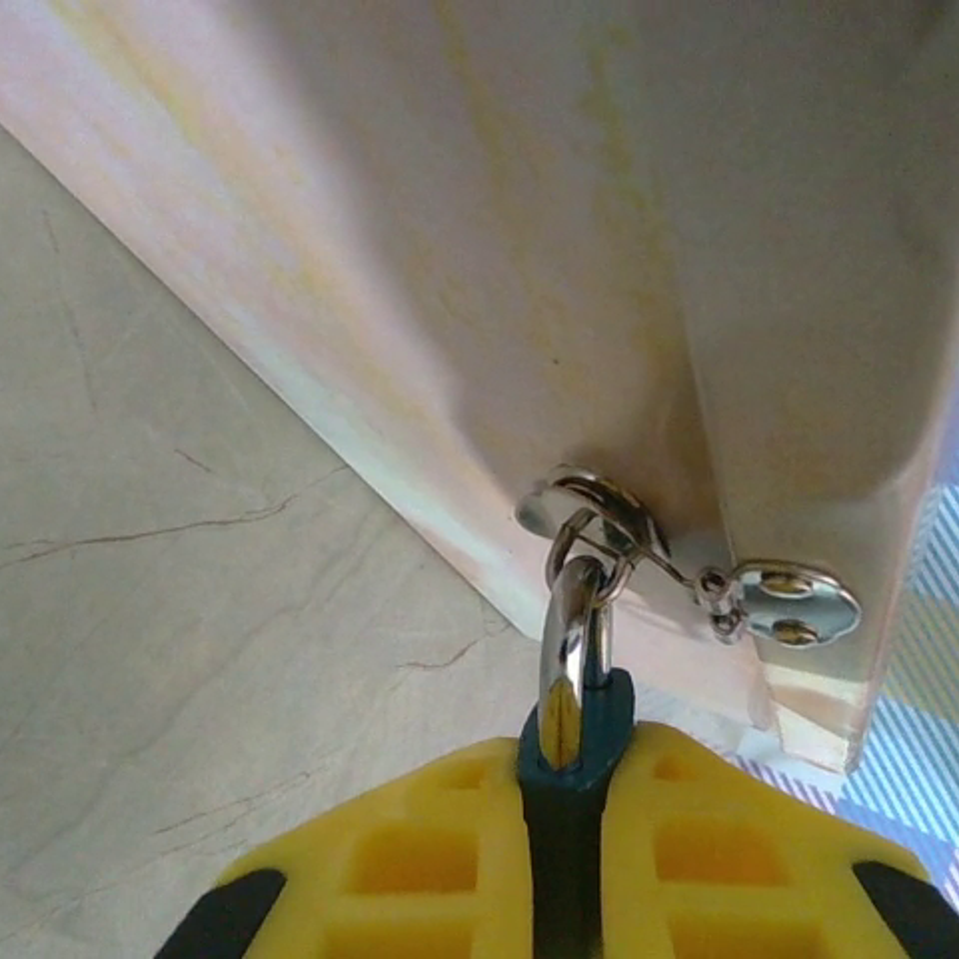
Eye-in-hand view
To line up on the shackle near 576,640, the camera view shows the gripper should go up.
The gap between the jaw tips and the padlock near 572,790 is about 1.9 cm.
